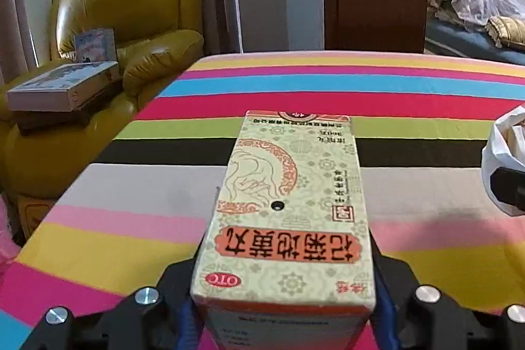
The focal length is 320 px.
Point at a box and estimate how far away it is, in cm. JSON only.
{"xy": [282, 281], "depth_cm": 8.0}
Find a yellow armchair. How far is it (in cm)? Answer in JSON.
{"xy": [149, 0], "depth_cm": 123.5}
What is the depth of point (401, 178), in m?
0.233
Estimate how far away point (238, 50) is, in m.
1.630
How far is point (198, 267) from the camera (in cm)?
8.3
